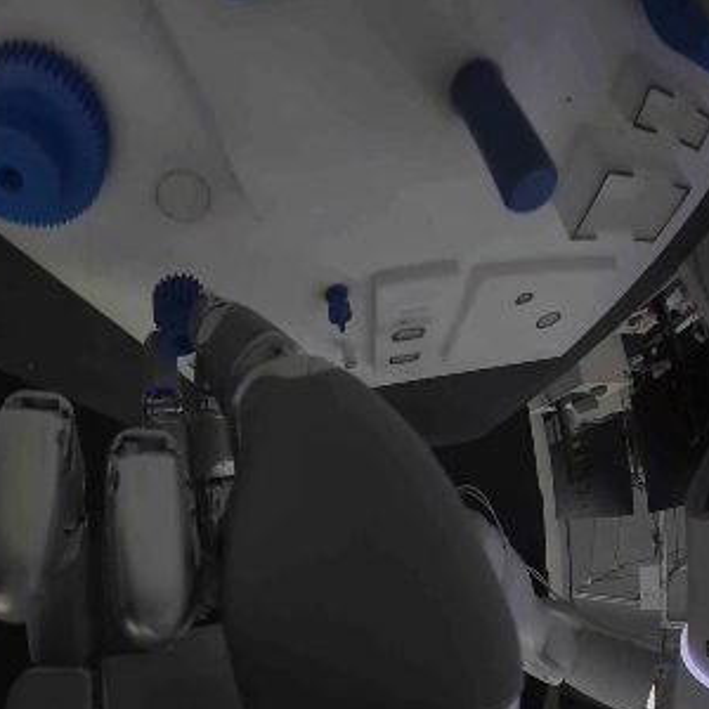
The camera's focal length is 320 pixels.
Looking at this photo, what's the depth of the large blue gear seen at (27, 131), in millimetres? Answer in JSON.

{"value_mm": 51}

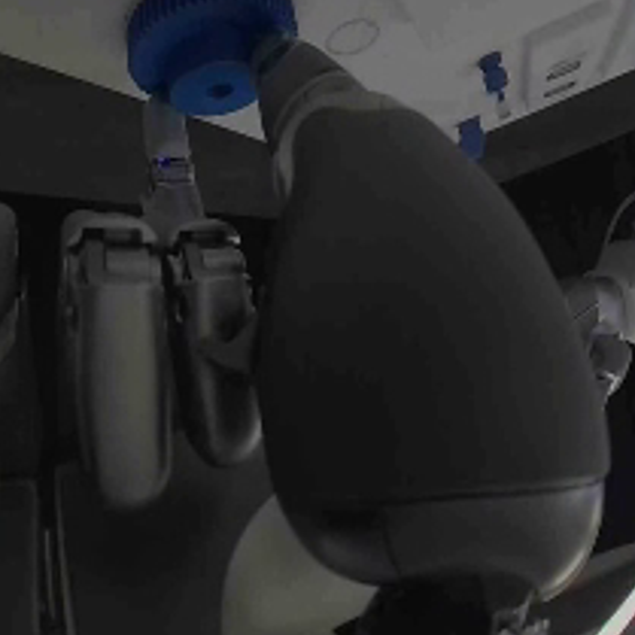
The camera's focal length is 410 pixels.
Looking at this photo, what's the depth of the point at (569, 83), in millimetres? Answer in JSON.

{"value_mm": 247}

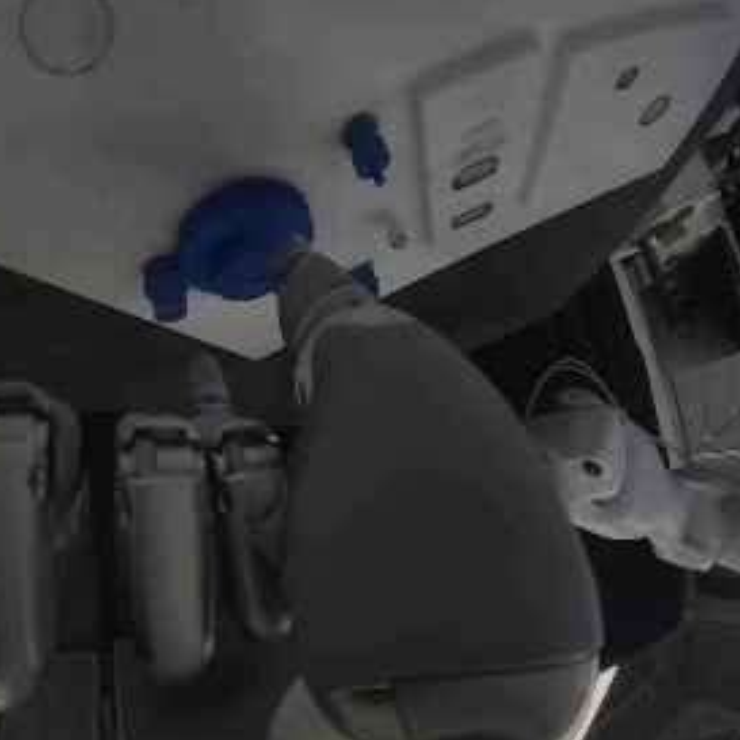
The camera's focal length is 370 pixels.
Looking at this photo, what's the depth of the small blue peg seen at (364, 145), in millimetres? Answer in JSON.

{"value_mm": 123}

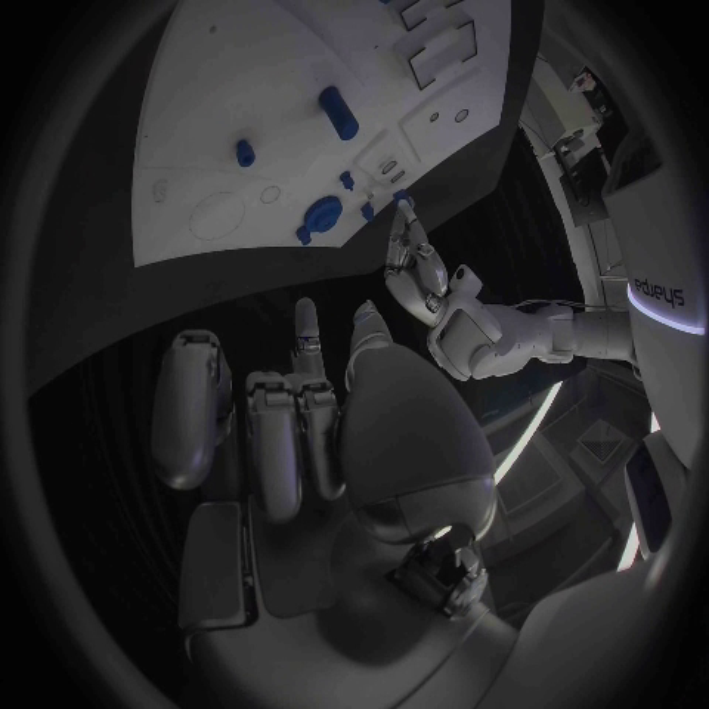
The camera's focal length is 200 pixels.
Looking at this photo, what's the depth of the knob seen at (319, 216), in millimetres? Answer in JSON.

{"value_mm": 258}

